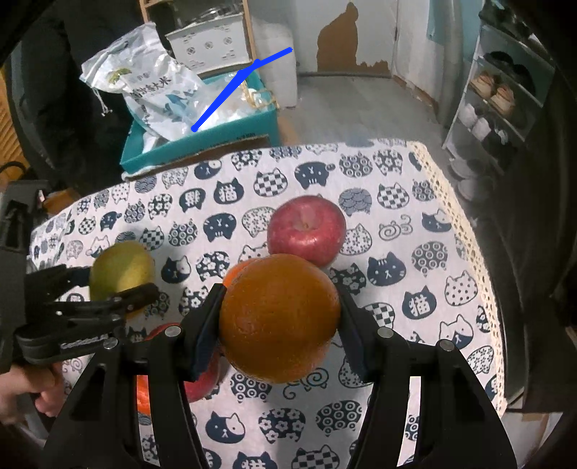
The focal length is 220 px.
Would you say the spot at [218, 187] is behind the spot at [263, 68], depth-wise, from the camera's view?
No.
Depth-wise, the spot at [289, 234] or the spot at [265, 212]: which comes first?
The spot at [289, 234], by the look of it.
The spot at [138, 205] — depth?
About 27.4 centimetres from the camera.
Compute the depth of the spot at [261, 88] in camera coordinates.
It's 44.9 centimetres away.
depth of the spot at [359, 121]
91.9 centimetres.
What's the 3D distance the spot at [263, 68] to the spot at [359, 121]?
50.8 centimetres or so.
